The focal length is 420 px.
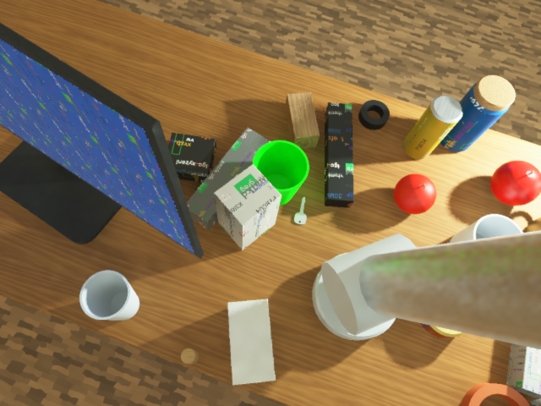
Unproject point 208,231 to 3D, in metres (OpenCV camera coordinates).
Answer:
(-0.105, 0.048, 0.713)

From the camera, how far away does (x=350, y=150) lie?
2.461ft

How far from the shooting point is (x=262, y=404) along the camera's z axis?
4.465 ft

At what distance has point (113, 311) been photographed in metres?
0.65

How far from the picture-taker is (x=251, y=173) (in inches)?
24.15

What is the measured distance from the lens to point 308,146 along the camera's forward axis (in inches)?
30.68

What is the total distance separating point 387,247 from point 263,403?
101.9 centimetres

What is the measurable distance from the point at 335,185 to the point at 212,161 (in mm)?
222

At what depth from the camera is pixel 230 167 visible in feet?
2.35

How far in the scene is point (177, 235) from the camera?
1.855 feet

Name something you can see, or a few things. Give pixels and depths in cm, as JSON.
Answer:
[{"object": "key", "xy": [301, 214], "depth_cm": 73.2}, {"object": "cup", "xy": [282, 167], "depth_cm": 73.4}, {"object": "box", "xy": [247, 206], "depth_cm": 59.4}, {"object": "can", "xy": [432, 127], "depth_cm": 69.2}]

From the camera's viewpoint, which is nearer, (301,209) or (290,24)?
(301,209)

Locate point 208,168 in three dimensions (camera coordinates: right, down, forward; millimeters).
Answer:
(-107, -59, 725)

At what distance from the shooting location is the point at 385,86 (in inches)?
73.12

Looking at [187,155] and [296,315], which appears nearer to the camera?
[296,315]

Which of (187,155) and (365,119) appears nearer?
(187,155)

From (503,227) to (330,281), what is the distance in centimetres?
32.4

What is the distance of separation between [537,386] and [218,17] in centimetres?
185.0
